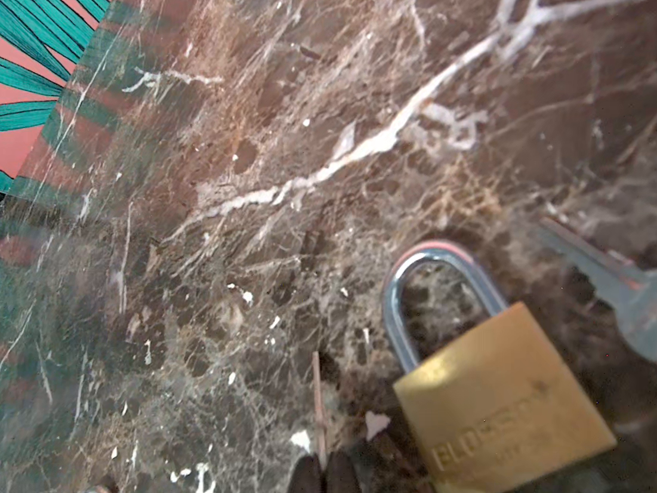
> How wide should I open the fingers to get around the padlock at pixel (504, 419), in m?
0.034 m
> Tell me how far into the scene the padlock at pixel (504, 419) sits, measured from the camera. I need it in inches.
3.0 in
